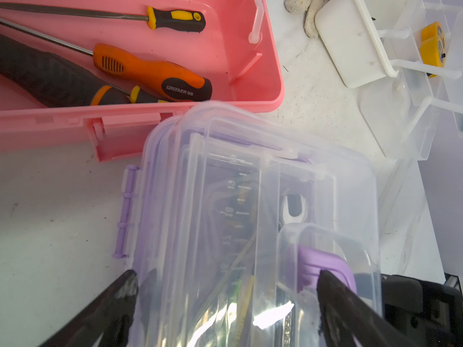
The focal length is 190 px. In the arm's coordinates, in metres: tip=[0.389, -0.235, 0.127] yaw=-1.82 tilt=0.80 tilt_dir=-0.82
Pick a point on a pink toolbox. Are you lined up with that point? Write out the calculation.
Pink toolbox: pixel (3, 121)
Where the gripper would land, going straight down: (176, 245)
Error right in the image ≈ -0.103 m
Error up in the image ≈ 0.072 m
Image right, in the arm's axes = (cos(yaw), sin(yaw)) = (cos(-1.82), sin(-1.82)) = (-0.247, -0.969)
Image up, in the arm's axes = (-sin(yaw), cos(yaw)) = (0.969, -0.247)
Move = error right × image right + error up × image up = -0.103 × (-0.247, -0.969) + 0.072 × (0.969, -0.247) = (0.095, 0.082) m
Target = tip + move = (0.389, -0.235) + (0.095, 0.082) = (0.484, -0.153) m
Distance to move = √(0.095² + 0.082²) = 0.125 m
Lined up (within 0.02 m)? 0.125 ≥ 0.02, so no
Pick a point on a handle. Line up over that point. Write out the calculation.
Handle: pixel (165, 77)
Where the gripper would land, going straight down: (176, 245)
Error right in the image ≈ -0.024 m
Error up in the image ≈ 0.143 m
Image right, in the arm's axes = (cos(yaw), sin(yaw)) = (cos(-1.82), sin(-1.82)) = (-0.247, -0.969)
Image up, in the arm's axes = (-sin(yaw), cos(yaw)) = (0.969, -0.247)
Move = error right × image right + error up × image up = -0.024 × (-0.247, -0.969) + 0.143 × (0.969, -0.247) = (0.144, -0.012) m
Target = tip + move = (0.389, -0.235) + (0.144, -0.012) = (0.533, -0.247) m
Distance to move = √(0.144² + (-0.012)²) = 0.144 m
Already lined up (within 0.02 m)? 0.144 ≥ 0.02, so no
